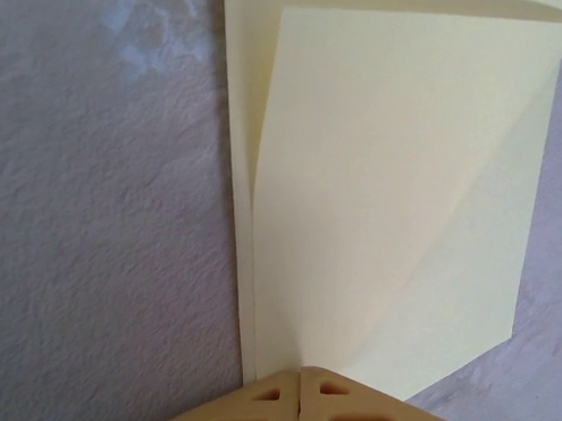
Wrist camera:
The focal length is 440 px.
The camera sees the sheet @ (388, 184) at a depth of 9 centimeters.
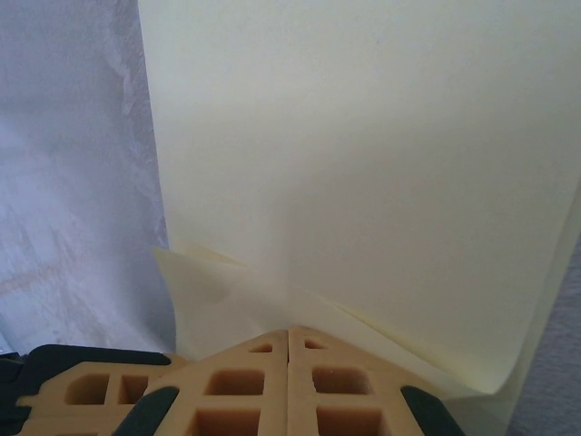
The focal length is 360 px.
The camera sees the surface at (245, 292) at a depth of 10 centimeters.
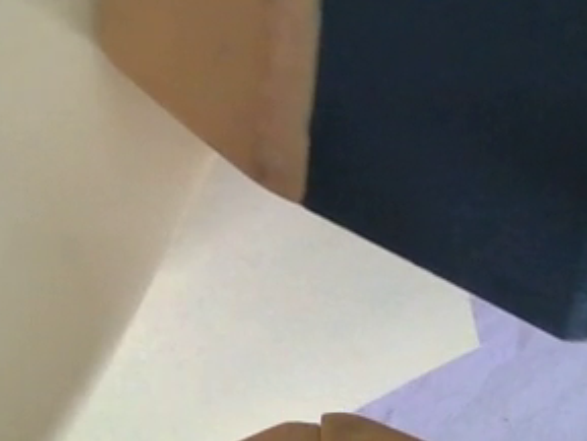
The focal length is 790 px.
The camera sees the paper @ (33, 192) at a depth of 10 centimeters.
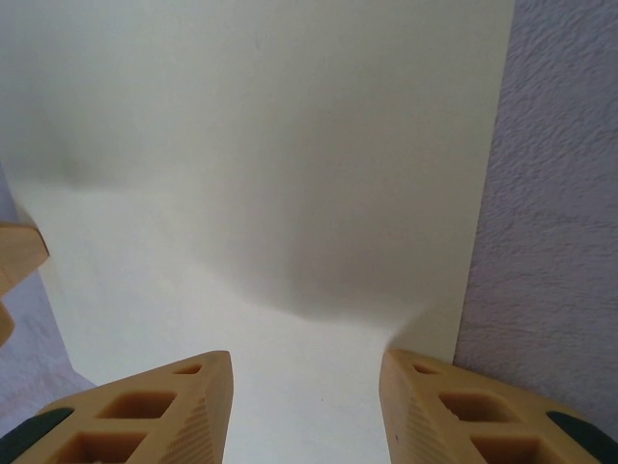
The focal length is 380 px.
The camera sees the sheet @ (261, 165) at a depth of 9 centimeters.
